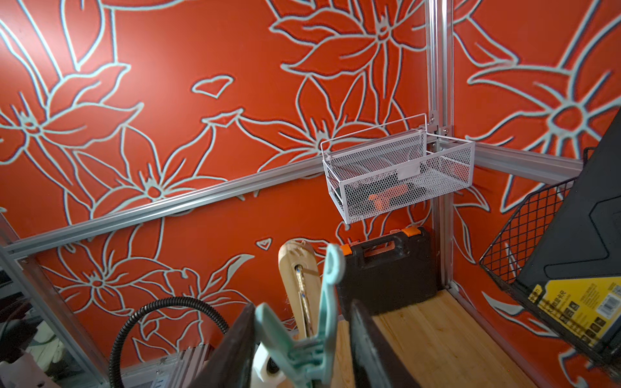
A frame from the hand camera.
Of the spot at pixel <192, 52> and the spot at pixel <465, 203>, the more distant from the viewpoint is the spot at pixel <465, 203>.
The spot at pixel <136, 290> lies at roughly fifty-eight centimetres from the camera.
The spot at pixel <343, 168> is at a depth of fifty centimetres.
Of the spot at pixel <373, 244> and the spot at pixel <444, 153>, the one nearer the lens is the spot at pixel <444, 153>.
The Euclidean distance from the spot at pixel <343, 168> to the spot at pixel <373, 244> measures twenty-two centimetres.
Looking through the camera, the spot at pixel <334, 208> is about fifty-seven centimetres away.
